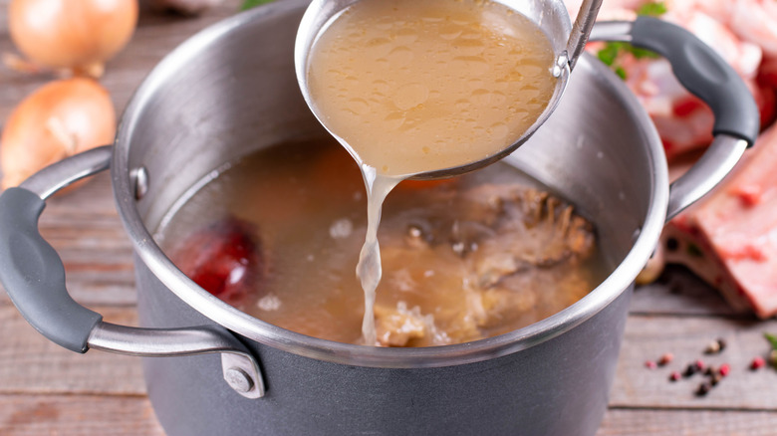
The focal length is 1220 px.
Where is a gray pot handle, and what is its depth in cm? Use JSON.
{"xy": [701, 86], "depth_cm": 54.4}
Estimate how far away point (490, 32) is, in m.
0.53
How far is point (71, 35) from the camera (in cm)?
70.4
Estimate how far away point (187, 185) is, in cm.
62.0
